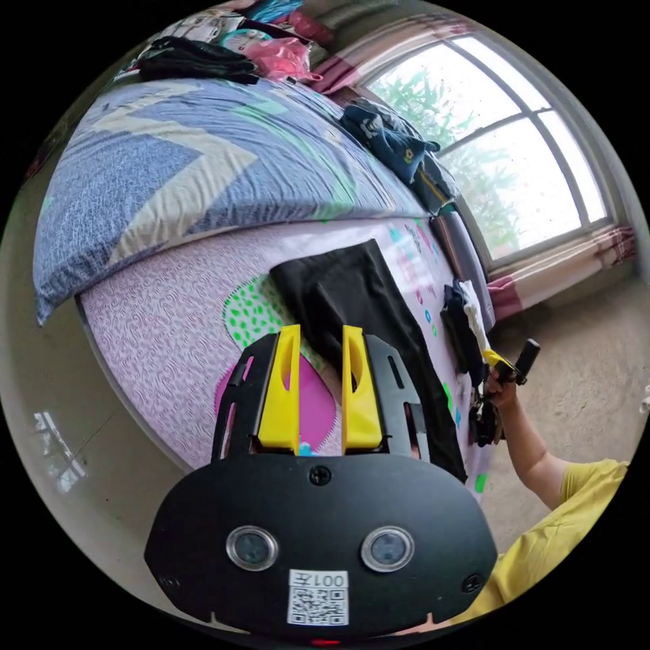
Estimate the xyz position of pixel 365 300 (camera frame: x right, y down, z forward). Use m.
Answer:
(0.067, -0.053, 0.330)

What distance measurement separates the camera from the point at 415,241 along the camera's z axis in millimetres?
672

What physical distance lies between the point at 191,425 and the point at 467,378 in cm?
101.7

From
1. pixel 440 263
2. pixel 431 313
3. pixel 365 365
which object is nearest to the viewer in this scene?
pixel 365 365

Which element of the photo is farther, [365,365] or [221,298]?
[221,298]

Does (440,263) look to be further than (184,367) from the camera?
Yes

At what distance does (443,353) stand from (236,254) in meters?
0.65

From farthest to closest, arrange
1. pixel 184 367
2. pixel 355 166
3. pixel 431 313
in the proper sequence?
1. pixel 431 313
2. pixel 355 166
3. pixel 184 367

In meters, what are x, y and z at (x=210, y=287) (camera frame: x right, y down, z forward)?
(-0.126, -0.046, 0.180)

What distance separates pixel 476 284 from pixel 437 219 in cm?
48.3

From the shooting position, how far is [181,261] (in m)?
0.16

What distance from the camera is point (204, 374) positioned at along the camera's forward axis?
0.16m

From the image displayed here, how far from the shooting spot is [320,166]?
0.919 ft

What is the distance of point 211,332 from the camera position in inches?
6.75

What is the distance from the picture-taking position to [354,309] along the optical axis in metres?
0.30

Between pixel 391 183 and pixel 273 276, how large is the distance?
2.199 ft

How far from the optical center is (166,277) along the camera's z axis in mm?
149

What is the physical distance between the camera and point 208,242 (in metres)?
0.19

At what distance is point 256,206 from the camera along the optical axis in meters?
0.19

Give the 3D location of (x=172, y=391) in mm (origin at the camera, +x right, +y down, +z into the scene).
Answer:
(-140, 54, 132)

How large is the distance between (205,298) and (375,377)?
0.18m

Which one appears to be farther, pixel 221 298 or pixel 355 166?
pixel 355 166

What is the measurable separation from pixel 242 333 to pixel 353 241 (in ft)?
1.01
